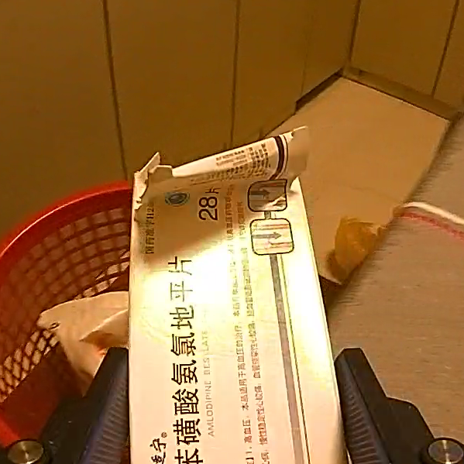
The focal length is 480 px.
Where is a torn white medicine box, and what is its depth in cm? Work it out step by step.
Pixel: (232, 365)
Opposite edges: (128, 372), (331, 348)
Span in pixels = sqrt((331 - 128)**2 + (372 - 348)**2) = 204 px
Physical span ~ 4.9 cm
Depth = focal length * physical span / span in pixels = 480 * 4.9 / 204 = 11.5 cm
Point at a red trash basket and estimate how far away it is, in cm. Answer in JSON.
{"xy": [32, 307], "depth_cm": 30.4}
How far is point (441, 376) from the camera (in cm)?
16.2
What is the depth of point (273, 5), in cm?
109.3
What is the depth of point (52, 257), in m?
0.31
